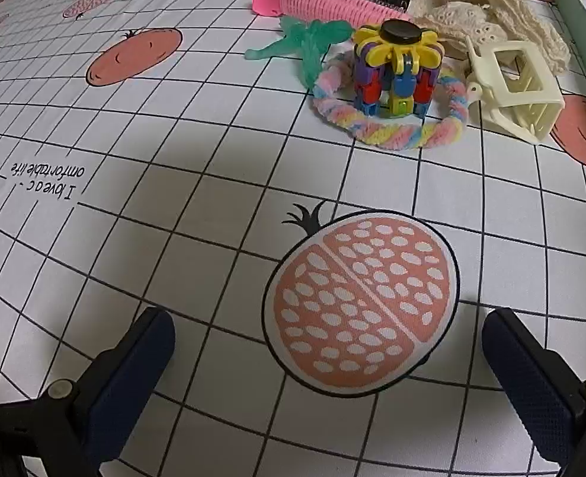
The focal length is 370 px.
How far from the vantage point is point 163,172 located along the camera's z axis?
15.2cm

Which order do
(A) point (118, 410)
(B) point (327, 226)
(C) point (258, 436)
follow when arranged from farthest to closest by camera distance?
(B) point (327, 226) → (C) point (258, 436) → (A) point (118, 410)

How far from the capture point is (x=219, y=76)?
18.2cm

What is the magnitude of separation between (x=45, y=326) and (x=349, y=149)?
149 millimetres

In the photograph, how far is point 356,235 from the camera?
5.10 inches

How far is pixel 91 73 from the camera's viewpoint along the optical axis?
20.2 cm

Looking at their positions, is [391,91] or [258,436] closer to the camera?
[258,436]

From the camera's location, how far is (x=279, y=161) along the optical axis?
5.87 inches

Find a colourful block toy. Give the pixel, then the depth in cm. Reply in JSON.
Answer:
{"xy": [396, 70], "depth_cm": 12.4}

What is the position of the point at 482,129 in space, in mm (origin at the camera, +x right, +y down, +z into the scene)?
(89, -51, 150)

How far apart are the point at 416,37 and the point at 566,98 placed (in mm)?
120

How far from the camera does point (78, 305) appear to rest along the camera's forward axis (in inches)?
4.92

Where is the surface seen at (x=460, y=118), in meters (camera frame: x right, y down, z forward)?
(0.075, -0.053, 0.145)

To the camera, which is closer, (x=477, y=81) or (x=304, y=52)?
(x=477, y=81)

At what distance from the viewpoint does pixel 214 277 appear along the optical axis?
12.7cm

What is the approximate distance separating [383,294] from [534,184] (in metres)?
0.088

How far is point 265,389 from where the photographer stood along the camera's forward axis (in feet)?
0.352

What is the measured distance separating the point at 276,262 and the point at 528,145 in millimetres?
130
